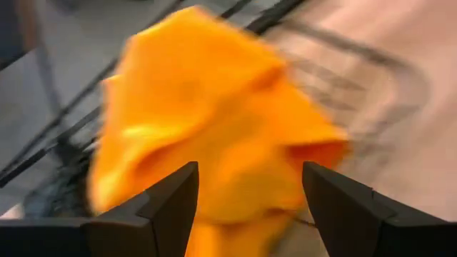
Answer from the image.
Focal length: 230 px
Report fingertip-to-orange towel located at [207, 106] range. Measure in cm. Roughly is fine.
=> 6
